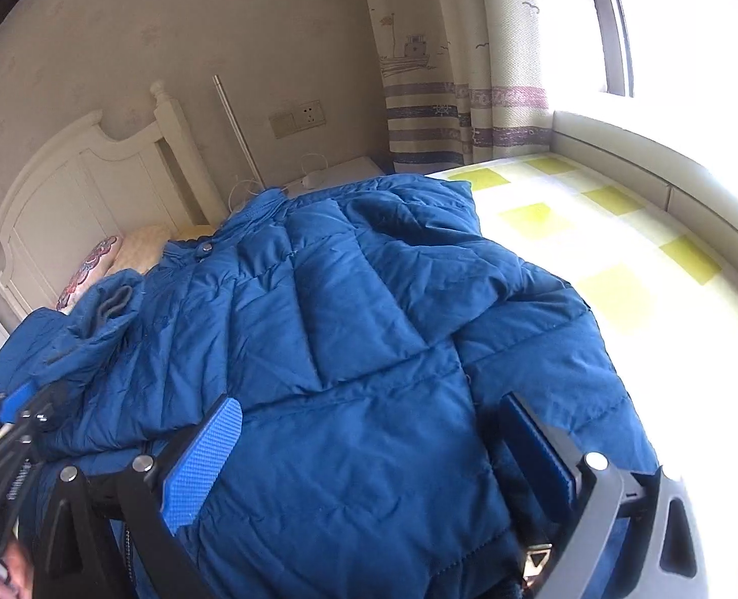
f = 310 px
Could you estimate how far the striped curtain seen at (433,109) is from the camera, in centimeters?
64.2 cm
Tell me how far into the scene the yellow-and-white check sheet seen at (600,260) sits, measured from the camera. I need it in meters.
0.190 m
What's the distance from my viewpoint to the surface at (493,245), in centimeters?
17.0 cm
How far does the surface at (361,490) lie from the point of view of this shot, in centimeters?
10.3 cm
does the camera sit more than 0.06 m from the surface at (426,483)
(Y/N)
Y
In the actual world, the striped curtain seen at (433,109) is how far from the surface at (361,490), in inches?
30.4 in
